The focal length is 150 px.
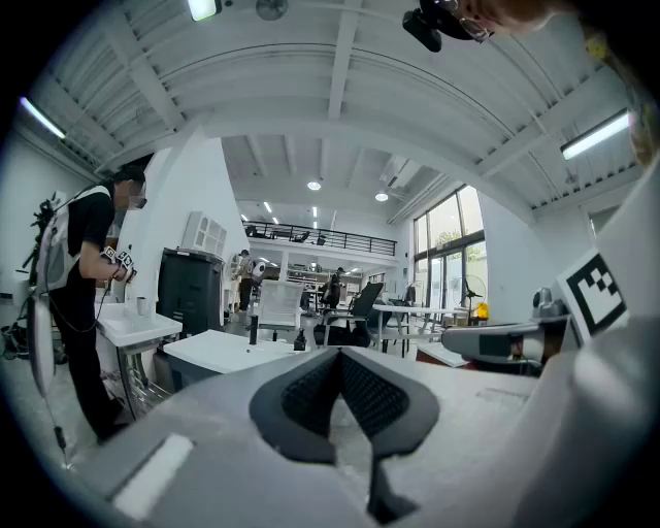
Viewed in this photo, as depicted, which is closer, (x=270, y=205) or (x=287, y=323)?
(x=287, y=323)

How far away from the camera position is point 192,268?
1130mm

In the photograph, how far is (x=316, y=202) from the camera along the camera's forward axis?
6.06m

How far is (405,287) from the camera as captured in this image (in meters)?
5.50

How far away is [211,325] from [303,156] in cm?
581.8

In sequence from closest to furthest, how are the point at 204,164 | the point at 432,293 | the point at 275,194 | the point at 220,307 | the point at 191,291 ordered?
the point at 191,291, the point at 220,307, the point at 204,164, the point at 432,293, the point at 275,194

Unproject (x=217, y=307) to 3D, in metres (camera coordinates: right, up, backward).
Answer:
(-1.247, -0.433, -1.396)

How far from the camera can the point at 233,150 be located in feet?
13.83

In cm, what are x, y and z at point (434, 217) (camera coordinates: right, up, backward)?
(341.6, 171.6, -464.3)

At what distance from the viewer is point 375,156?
14.147ft

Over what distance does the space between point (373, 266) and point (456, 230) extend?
11.364 ft

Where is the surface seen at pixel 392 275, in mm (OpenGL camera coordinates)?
(2404, -361, -6230)

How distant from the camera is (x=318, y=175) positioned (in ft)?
18.84

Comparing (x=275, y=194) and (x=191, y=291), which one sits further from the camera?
(x=275, y=194)

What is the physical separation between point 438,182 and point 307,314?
17.986 feet

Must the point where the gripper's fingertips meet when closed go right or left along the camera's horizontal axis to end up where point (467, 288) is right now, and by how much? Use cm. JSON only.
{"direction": "right", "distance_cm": 255.6}

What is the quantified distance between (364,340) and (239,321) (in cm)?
251.2

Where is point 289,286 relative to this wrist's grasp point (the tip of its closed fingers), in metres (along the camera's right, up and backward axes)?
(-0.473, -0.143, -1.445)

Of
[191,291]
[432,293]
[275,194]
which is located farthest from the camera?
[275,194]

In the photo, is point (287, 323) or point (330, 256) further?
point (330, 256)

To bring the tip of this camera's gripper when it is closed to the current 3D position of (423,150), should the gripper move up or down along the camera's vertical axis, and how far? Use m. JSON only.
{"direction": "up", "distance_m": 1.263}

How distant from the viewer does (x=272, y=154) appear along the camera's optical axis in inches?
186.81

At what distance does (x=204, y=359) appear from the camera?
501 mm

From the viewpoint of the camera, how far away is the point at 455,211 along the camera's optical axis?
374.9 centimetres

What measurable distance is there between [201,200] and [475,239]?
5.99m

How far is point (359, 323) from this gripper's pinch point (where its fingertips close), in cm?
139.4

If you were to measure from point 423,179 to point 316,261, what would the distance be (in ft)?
16.39
